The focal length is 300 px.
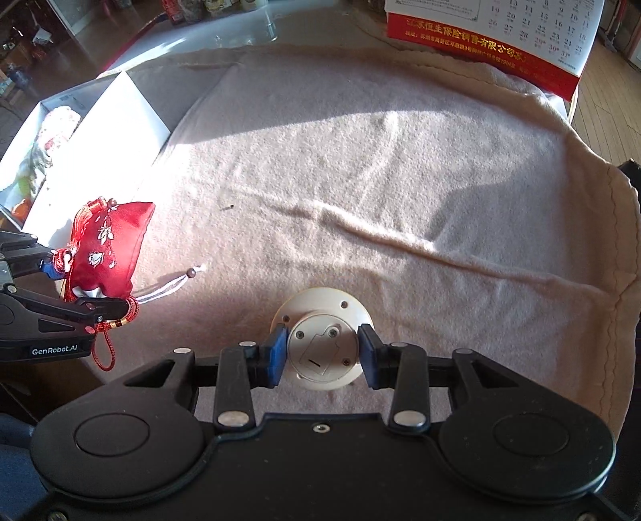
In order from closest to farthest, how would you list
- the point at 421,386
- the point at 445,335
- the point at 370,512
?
1. the point at 370,512
2. the point at 421,386
3. the point at 445,335

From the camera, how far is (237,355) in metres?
0.087

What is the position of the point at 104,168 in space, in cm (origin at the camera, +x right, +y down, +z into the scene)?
(-20.4, -8.9, 21.3)

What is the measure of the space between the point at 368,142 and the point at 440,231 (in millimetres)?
101

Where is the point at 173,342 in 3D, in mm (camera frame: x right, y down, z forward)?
(-118, 63, 208)

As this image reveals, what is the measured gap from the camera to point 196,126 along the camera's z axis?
0.282 meters

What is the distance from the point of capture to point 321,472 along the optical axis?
0.143 feet

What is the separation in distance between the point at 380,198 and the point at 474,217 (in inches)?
3.00

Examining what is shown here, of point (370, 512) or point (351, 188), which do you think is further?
point (351, 188)

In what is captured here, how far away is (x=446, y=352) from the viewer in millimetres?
182

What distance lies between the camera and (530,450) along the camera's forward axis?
39 mm

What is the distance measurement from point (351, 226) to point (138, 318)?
0.196 meters

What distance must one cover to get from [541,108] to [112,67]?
2.515ft

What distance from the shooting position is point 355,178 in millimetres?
233

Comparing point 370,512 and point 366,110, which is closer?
point 370,512

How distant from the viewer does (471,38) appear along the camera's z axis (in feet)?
0.704

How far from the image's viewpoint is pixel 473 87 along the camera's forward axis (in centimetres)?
24.1

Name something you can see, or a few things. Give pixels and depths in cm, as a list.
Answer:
- calendar (492, 36): 18.7 cm
- mushroom toy (322, 341): 12.8 cm
